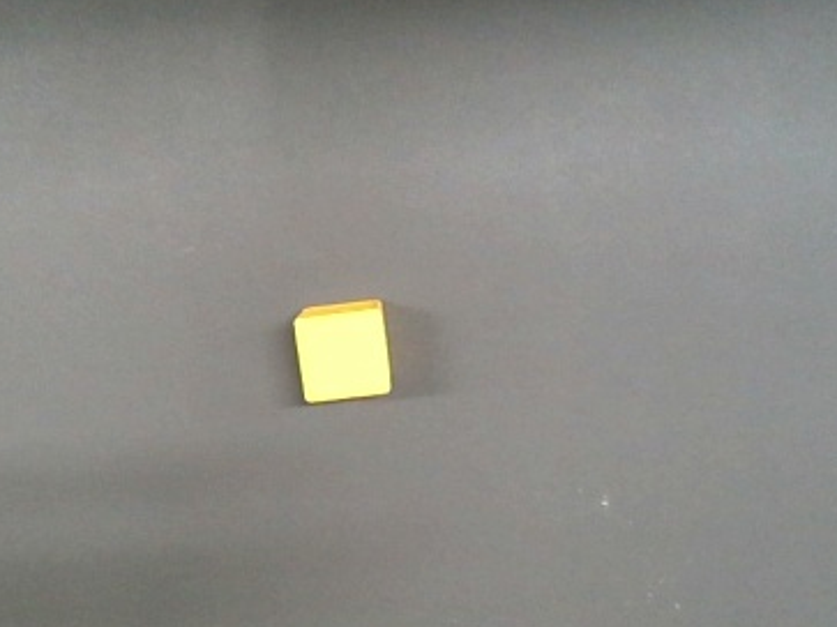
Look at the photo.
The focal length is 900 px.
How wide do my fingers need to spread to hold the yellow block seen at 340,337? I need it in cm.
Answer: 5 centimetres
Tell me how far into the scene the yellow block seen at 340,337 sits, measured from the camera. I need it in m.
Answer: 0.51 metres
